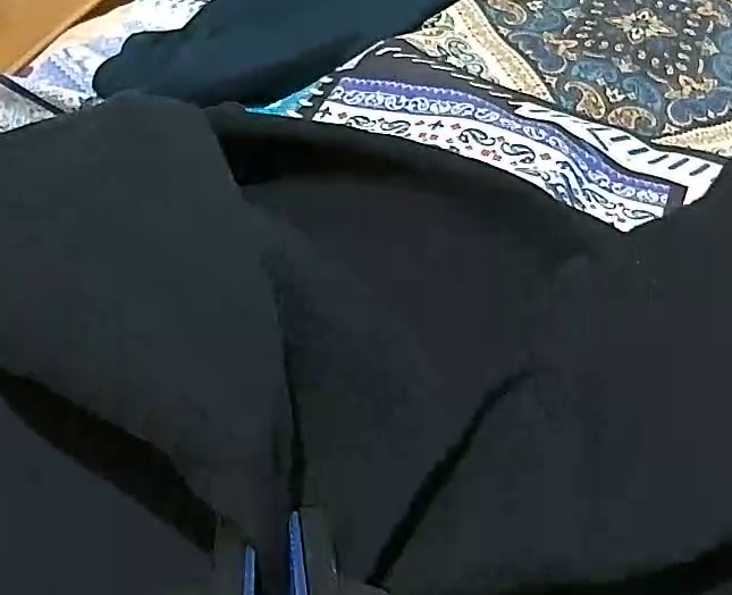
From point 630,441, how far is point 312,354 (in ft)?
0.233

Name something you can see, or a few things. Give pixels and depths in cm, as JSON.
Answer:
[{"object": "pants", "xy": [680, 403], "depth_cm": 14.5}]

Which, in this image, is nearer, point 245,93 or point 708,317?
point 708,317

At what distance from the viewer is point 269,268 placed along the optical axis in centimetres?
15.3

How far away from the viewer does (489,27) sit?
1.233 feet

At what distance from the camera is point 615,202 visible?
0.900 feet

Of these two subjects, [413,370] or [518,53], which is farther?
[518,53]

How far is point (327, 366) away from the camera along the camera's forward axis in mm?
143

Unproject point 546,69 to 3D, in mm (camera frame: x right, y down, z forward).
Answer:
(96, -119, 345)

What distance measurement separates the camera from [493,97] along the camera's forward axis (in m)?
0.318

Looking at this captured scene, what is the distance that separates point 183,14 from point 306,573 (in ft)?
1.875

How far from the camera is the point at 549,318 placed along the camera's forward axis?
158mm

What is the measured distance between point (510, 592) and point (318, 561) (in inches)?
1.78

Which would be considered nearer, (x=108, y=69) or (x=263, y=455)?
(x=263, y=455)

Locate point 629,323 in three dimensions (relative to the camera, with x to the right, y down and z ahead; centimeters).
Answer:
(6.2, 0.5, 15.6)

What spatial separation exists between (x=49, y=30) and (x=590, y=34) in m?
0.556

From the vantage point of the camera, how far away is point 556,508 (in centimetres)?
13.4

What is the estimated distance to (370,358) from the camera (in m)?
0.146
